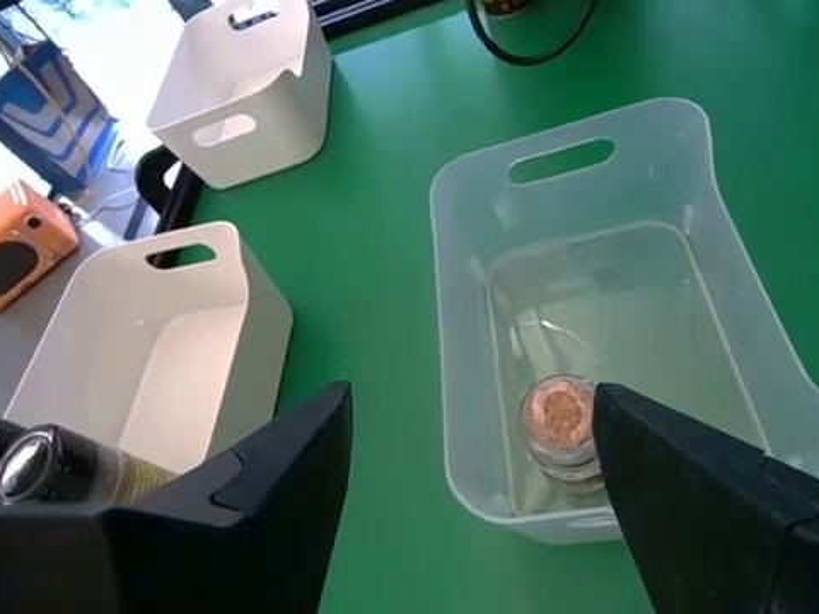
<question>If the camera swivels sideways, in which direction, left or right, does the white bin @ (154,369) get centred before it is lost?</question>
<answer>Left.</answer>
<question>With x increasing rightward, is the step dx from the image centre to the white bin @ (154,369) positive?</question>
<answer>No.</answer>
